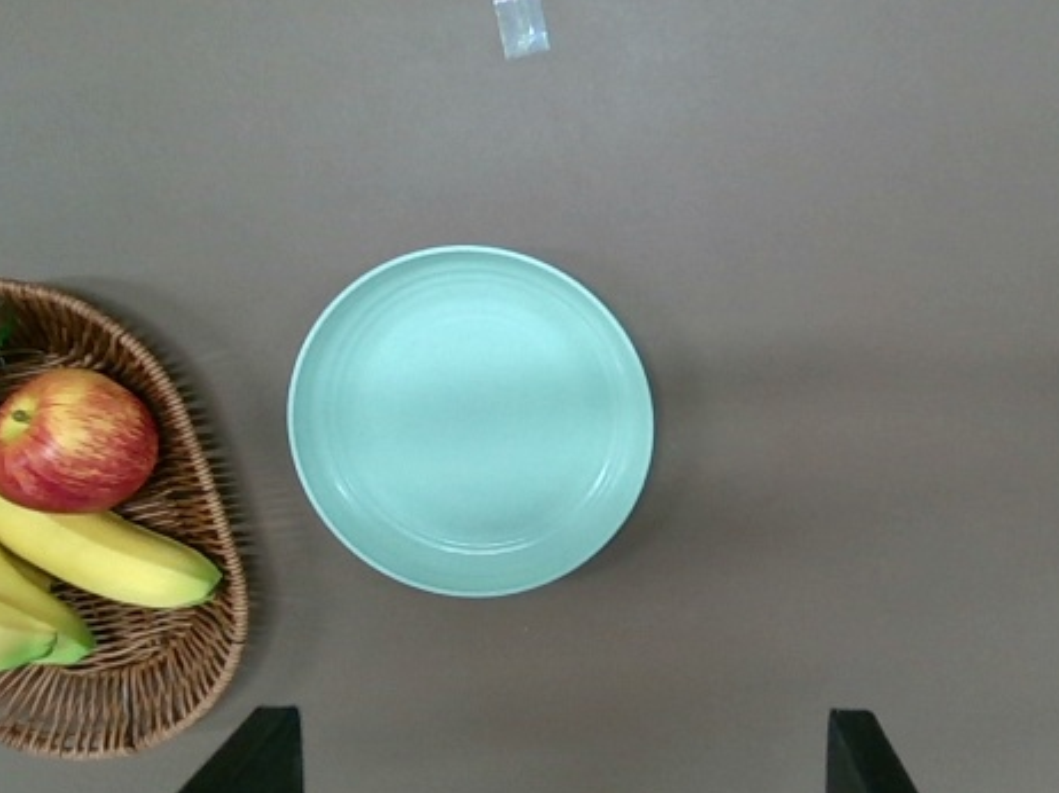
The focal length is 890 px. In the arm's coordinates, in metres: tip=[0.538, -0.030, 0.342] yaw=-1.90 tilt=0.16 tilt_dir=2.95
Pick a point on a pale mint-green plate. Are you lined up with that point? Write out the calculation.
Pale mint-green plate: at (471, 415)
Spot straight below the gripper: (591, 357)
Error right in the image ≈ -0.069 m
Error up in the image ≈ -0.033 m
Image right, in the arm's axes = (cos(yaw), sin(yaw)) = (cos(-1.90), sin(-1.90)) = (-0.323, -0.946)
Image up, in the arm's axes = (-sin(yaw), cos(yaw)) = (0.946, -0.323)
Move = error right * image right + error up * image up = -0.069 * (-0.323, -0.946) + (-0.033) * (0.946, -0.323) = (-0.009, 0.076) m
Target = tip + move = (0.538, -0.030) + (-0.009, 0.076) = (0.529, 0.046) m
Length of the move = sqrt((-0.009)^2 + 0.076^2) = 0.077 m
Lined up (within 0.02 m)? 0.077 >= 0.02, so no
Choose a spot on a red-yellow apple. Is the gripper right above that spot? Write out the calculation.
Red-yellow apple: at (69, 445)
Spot straight below the gripper: (591, 357)
Error right in the image ≈ -0.252 m
Error up in the image ≈ -0.024 m
Image right, in the arm's axes = (cos(yaw), sin(yaw)) = (cos(-1.90), sin(-1.90)) = (-0.323, -0.946)
Image up, in the arm's axes = (-sin(yaw), cos(yaw)) = (0.946, -0.323)
Move = error right * image right + error up * image up = -0.252 * (-0.323, -0.946) + (-0.024) * (0.946, -0.323) = (0.059, 0.246) m
Target = tip + move = (0.538, -0.030) + (0.059, 0.246) = (0.597, 0.216) m
Length of the move = sqrt(0.059^2 + 0.246^2) = 0.253 m
Lined up (within 0.02 m)? 0.253 >= 0.02, so no
